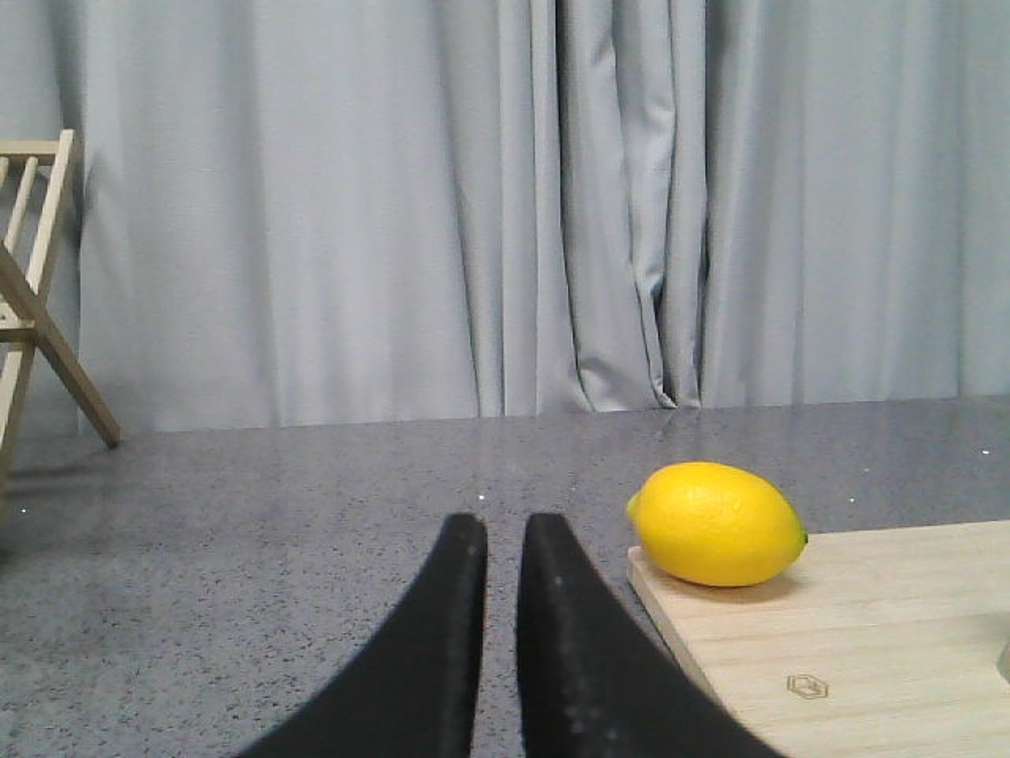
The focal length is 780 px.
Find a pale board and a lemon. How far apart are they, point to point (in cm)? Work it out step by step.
Pale board: at (892, 616), depth ≈ 39.7 cm
Lemon: at (714, 521), depth ≈ 39.4 cm
Difference across the image ≈ 10.2 cm
Depth difference = 39.7 - 39.4 = 0.3 cm
Distance = √(difference across the image² + depth difference²) = √(10.2² + 0.3²) = 10.2 cm
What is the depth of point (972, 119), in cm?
82.6
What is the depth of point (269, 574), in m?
0.470
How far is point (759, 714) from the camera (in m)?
0.316
